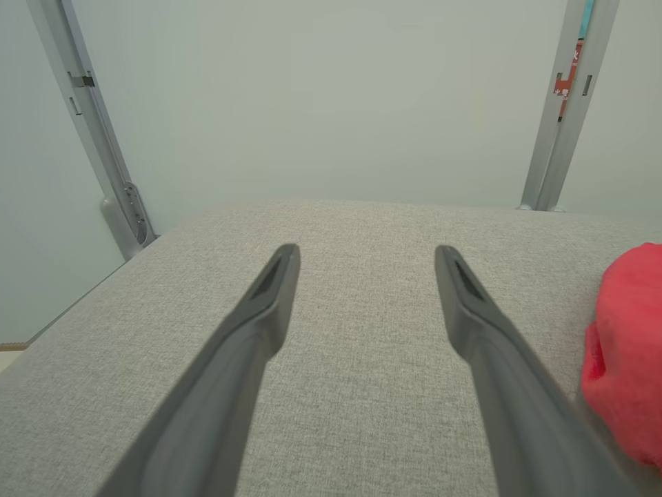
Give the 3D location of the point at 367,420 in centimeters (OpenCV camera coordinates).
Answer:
(2.2, 10.2, 20.2)

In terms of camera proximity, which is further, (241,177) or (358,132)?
(241,177)

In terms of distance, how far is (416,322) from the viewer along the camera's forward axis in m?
0.26

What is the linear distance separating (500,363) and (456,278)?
0.091 ft

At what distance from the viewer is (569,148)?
0.61 m

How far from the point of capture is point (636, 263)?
0.768 feet

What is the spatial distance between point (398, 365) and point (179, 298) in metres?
0.20

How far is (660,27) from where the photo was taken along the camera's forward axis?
47.7 centimetres

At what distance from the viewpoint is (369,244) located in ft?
1.16

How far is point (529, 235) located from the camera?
34.8cm

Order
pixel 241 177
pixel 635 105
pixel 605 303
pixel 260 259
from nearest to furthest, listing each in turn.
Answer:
pixel 605 303
pixel 260 259
pixel 635 105
pixel 241 177

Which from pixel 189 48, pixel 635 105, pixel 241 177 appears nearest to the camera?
pixel 635 105

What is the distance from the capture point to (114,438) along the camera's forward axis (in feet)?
0.69

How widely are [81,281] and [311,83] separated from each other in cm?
65.9

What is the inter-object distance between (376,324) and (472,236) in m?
0.17

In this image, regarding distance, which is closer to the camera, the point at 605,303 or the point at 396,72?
the point at 605,303

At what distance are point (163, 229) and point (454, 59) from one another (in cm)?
84.2

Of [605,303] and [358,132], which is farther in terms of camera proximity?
[358,132]

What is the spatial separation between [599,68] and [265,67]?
61.6 cm

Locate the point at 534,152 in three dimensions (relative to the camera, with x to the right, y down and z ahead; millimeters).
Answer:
(405, -191, 635)

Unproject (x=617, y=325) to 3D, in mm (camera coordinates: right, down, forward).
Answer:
(162, 44, 178)

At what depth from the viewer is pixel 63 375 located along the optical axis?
259mm

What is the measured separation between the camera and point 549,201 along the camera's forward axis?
68.1 centimetres
